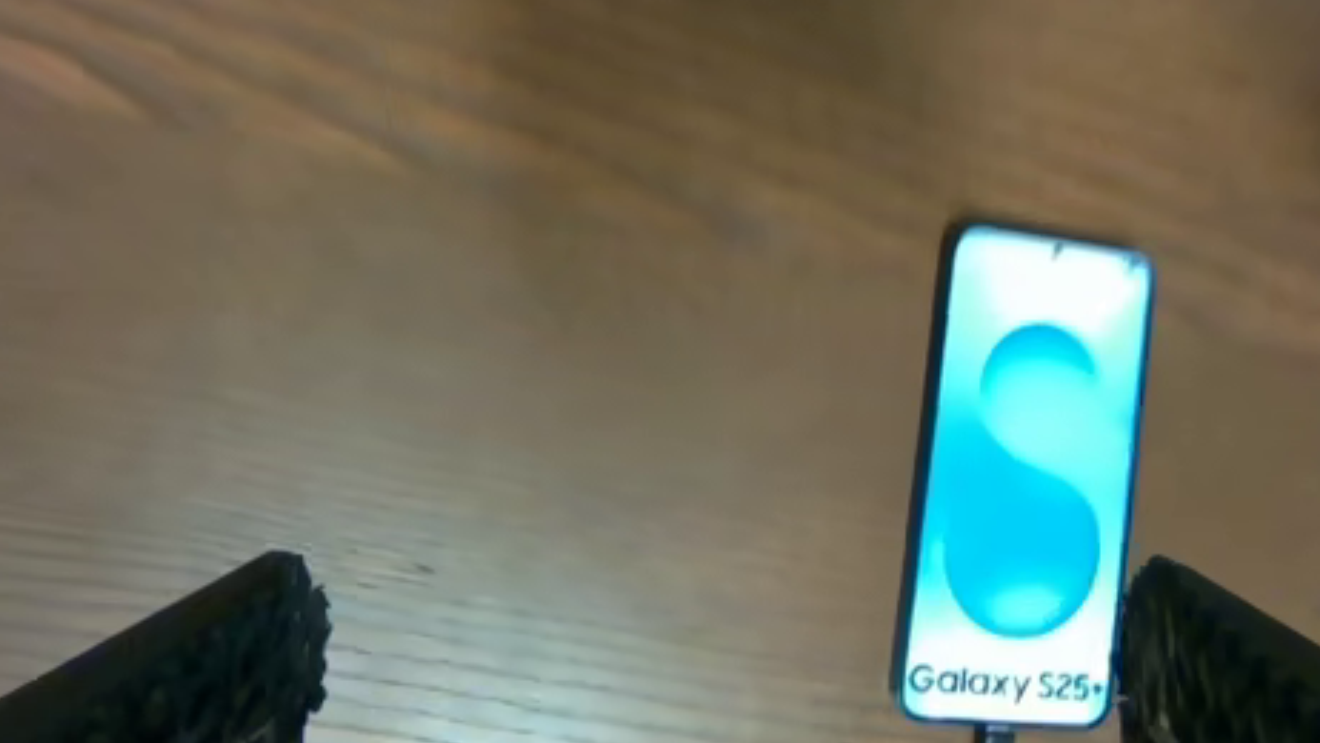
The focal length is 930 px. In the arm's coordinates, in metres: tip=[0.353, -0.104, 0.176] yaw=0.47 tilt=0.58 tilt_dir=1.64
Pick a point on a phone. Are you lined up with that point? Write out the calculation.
Phone: at (1044, 307)
Spot straight below the gripper: (568, 435)
Gap right in the picture ≈ 0.152 m
Gap up in the picture ≈ 0.042 m
Picture right, in the arm's axes = (cos(yaw), sin(yaw)) = (cos(0.47), sin(0.47)) = (0.892, 0.453)
Picture up, in the arm's axes = (-sin(yaw), cos(yaw)) = (-0.453, 0.892)
Move = gap right * picture right + gap up * picture up = 0.152 * (0.892, 0.453) + 0.042 * (-0.453, 0.892) = (0.117, 0.106) m
New position = tip + move = (0.353, -0.104) + (0.117, 0.106) = (0.470, 0.002) m
Distance to move = sqrt(0.117^2 + 0.106^2) = 0.158 m
Lined up (within 0.02 m)? 0.158 >= 0.02, so no
